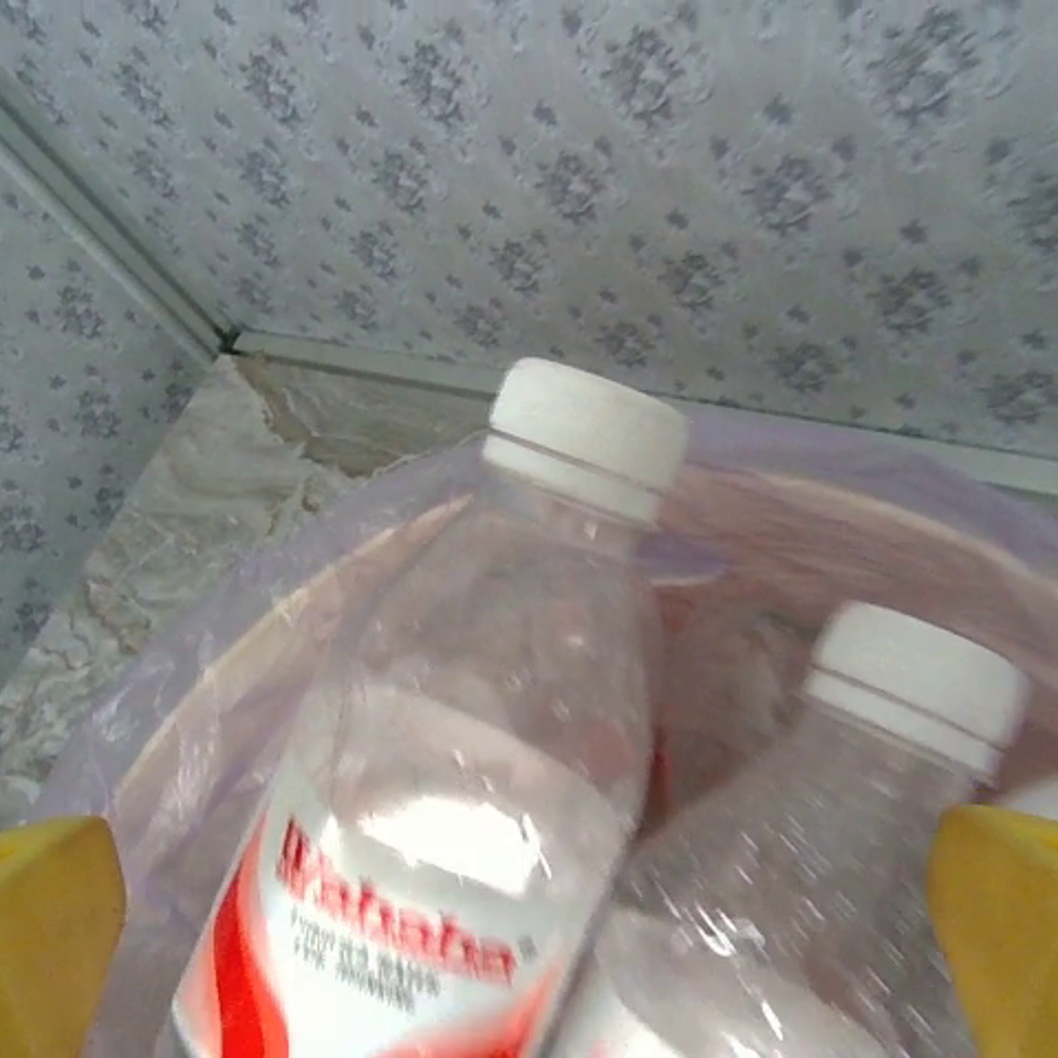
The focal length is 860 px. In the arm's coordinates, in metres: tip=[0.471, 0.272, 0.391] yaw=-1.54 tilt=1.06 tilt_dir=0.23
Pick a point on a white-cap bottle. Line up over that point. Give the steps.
White-cap bottle: pixel (741, 909)
Where the gripper would land: (637, 925)
Error right in the image ≈ 0.016 m
Error up in the image ≈ 0.002 m
Image right, in the arm's axes = (cos(yaw), sin(yaw)) = (cos(-1.54), sin(-1.54)) = (0.031, -1.000)
Image up, in the arm's axes = (-sin(yaw), cos(yaw)) = (1.000, 0.031)
Move = error right × image right + error up × image up = 0.016 × (0.031, -1.000) + 0.002 × (1.000, 0.031) = (0.002, -0.016) m
Target = tip + move = (0.471, 0.272) + (0.002, -0.016) = (0.473, 0.256) m
Length of the move = √(0.002² + (-0.016)²) = 0.016 m
Already lined up (within 0.02 m)? 0.016 < 0.02, so yes
